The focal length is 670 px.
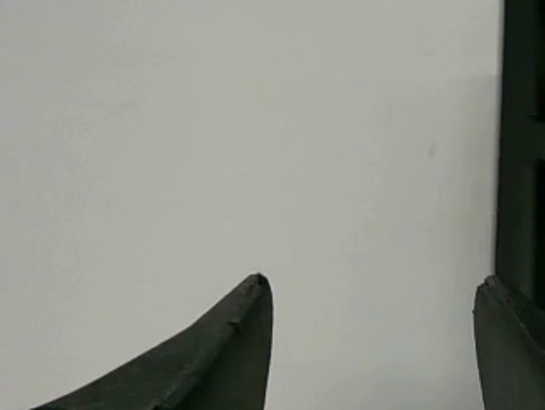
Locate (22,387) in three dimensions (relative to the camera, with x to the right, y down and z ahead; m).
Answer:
(-0.180, 0.133, 0.526)

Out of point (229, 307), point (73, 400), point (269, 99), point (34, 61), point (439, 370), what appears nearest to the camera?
point (73, 400)

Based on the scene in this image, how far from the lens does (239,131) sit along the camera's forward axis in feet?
1.662

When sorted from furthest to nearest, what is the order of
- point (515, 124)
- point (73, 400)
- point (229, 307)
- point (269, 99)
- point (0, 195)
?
point (0, 195), point (269, 99), point (515, 124), point (229, 307), point (73, 400)

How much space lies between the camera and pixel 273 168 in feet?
1.577

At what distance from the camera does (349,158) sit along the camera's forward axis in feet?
1.485

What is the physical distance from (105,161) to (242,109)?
0.416ft

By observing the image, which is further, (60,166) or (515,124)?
(60,166)

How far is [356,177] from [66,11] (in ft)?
1.184

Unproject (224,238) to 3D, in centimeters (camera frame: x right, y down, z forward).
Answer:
(-3.2, 2.3, 48.2)

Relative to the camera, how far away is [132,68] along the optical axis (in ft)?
1.921

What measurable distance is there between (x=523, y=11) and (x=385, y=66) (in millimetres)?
184

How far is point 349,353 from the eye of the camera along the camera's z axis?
407 mm

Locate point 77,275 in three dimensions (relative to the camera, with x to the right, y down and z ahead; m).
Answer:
(-0.145, 0.053, 0.537)

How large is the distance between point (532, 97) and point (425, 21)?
21.0 cm

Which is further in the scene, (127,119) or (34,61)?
(34,61)

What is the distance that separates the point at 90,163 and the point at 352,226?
0.245 metres

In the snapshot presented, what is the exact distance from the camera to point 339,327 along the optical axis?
41.6 centimetres

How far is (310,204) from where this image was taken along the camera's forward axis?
0.456 meters

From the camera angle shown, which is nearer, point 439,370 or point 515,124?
point 515,124

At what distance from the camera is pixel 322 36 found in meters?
0.498

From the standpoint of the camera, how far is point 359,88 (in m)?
0.467

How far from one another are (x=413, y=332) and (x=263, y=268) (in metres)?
0.116
